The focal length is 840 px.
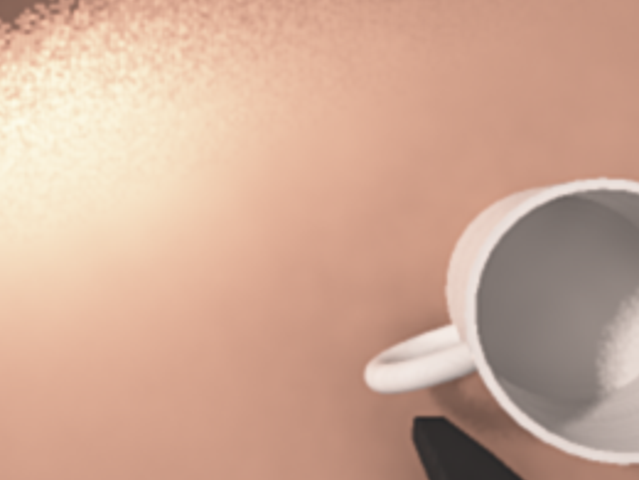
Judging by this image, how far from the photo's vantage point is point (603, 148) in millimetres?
351

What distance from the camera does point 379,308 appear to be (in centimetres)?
35.9

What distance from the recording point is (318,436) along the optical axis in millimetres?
362

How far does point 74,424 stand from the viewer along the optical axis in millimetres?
369
